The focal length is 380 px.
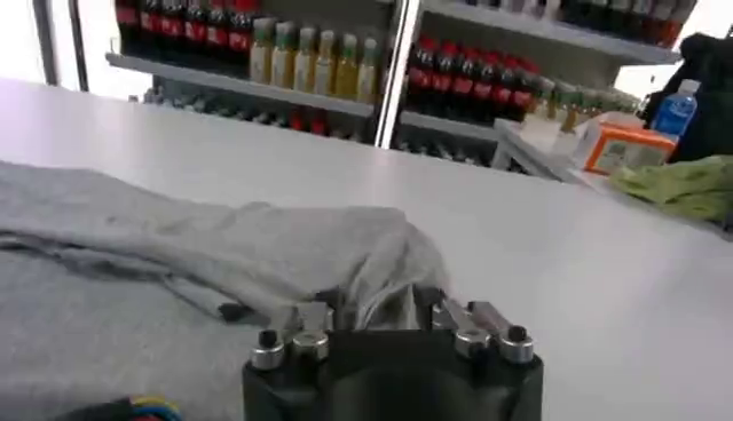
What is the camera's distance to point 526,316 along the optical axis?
28.0 centimetres

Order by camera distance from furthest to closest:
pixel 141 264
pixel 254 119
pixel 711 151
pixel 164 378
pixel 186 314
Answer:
pixel 254 119 → pixel 711 151 → pixel 141 264 → pixel 186 314 → pixel 164 378

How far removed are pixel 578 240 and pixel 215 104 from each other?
140.8 cm

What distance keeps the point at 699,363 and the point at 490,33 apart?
150.0 centimetres

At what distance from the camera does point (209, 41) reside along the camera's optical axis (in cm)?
121.8

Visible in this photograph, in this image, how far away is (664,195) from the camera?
62.2 centimetres

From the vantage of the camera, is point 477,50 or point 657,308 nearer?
point 657,308

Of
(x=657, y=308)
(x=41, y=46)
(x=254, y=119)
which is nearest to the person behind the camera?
(x=657, y=308)

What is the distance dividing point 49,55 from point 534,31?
2153 millimetres

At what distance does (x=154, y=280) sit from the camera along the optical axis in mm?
239

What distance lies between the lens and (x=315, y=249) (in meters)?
0.283

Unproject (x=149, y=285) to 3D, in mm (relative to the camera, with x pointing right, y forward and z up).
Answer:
(-137, 233, -42)

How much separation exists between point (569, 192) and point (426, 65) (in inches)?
32.43

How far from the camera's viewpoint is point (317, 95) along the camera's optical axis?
1278 mm

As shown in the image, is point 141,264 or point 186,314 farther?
point 141,264

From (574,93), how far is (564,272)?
1176 mm

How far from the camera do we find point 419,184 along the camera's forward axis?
49.0 centimetres

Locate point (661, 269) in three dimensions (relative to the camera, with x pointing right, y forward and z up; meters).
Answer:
(0.313, 0.404, -0.056)

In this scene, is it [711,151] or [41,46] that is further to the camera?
[41,46]

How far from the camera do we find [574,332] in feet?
0.901

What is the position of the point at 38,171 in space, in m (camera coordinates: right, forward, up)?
(-0.286, 0.322, 0.040)

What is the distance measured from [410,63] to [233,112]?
71.2 cm

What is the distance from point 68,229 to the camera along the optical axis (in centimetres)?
25.5
